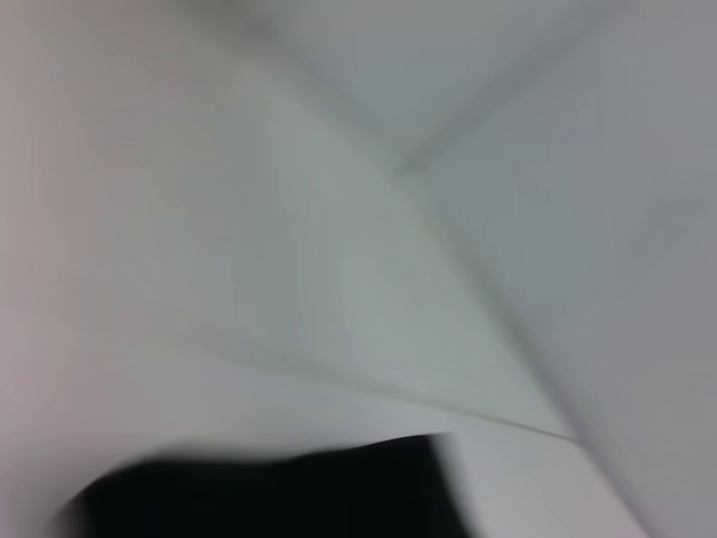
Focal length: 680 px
In camera coordinates, point (399, 327) has a depth of 67.2 cm.
When point (350, 438) and point (569, 277) are compared by distance to the camera, the closer is point (350, 438).
In the real scene, point (399, 327) and point (569, 277) are separated by 31.7 cm, point to point.
From the camera, point (427, 105) is more distant than point (617, 361) by 18.1 cm.
